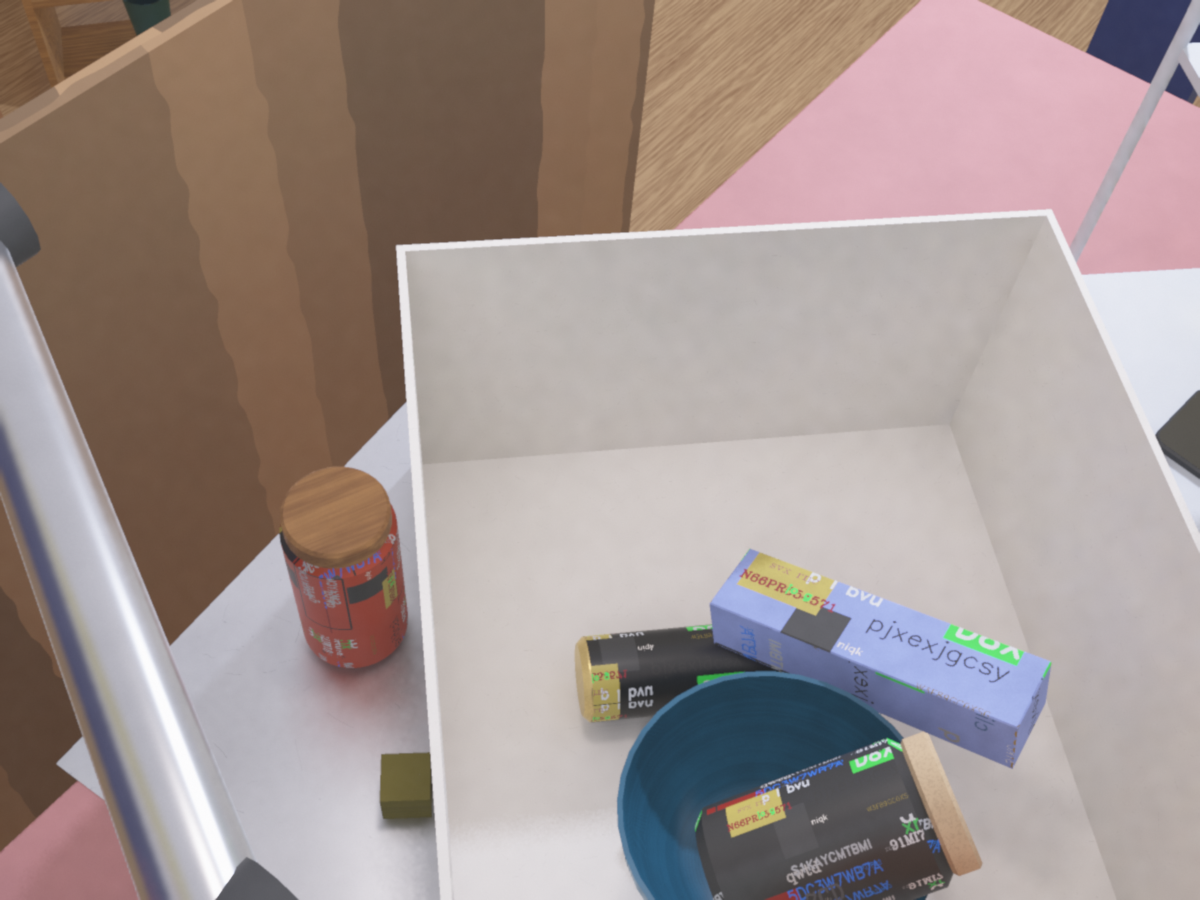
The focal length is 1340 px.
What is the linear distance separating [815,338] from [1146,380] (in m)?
0.31

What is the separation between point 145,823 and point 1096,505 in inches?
22.14

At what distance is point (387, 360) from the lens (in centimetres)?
154.0

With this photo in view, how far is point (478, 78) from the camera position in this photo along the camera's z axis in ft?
4.50

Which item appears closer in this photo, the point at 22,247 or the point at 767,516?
the point at 22,247

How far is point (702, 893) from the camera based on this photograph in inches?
29.09

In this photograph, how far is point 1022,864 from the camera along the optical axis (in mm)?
806

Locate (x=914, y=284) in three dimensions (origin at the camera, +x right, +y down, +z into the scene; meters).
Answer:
(0.202, -0.106, 0.857)

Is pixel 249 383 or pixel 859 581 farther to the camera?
pixel 249 383

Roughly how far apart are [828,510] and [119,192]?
0.60m

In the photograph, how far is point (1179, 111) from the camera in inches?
48.31

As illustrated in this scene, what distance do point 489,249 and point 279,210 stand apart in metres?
0.51

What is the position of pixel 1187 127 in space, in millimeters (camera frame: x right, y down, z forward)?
(534, -293, 1215)

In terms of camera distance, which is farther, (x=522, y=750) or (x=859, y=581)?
(x=859, y=581)

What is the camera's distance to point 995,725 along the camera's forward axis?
0.71 meters

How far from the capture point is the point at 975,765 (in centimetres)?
84.1

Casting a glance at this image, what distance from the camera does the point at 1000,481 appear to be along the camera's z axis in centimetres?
91.5

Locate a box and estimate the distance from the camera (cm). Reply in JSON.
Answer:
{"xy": [883, 655], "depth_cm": 74.8}
